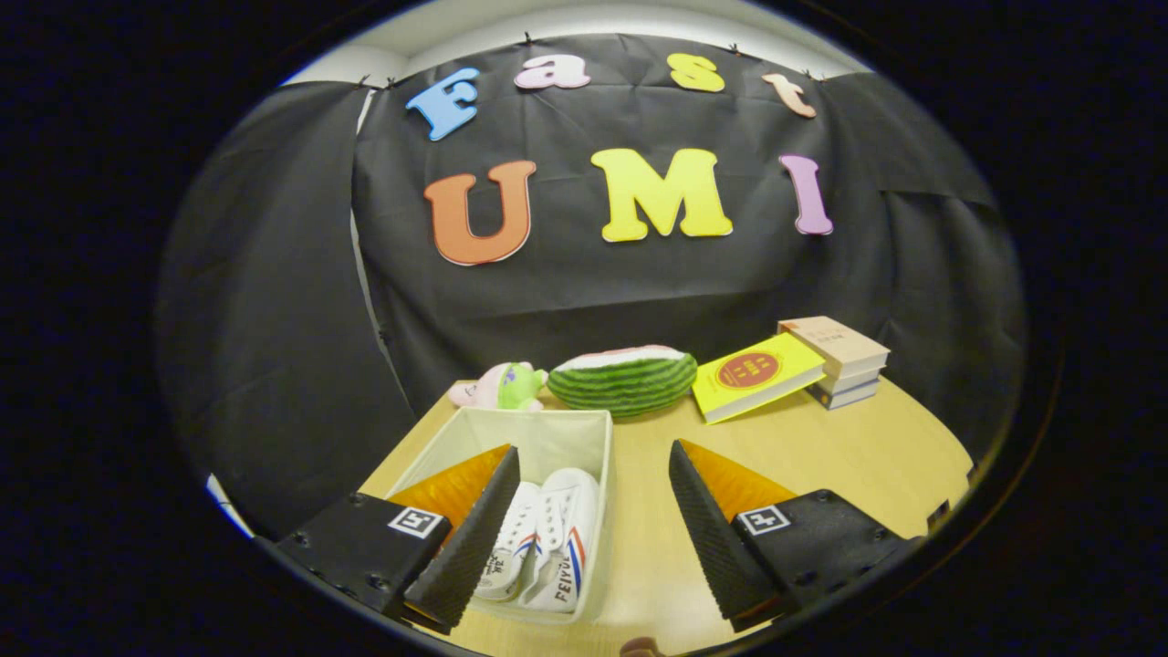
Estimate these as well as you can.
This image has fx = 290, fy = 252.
Measure the watermelon-shaped cushion for me, longest side.
Answer:
About 11.2 inches
For the log: distance between the small plush toy located at (502, 384) and the watermelon-shaped cushion located at (625, 378)?
Answer:
About 9.3 inches
Could you estimate how far the storage box is from the camera?
Answer:
About 13.0 inches
Which sits closer to the camera, the table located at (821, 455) or the yellow book, in this frame?
Answer:
The table
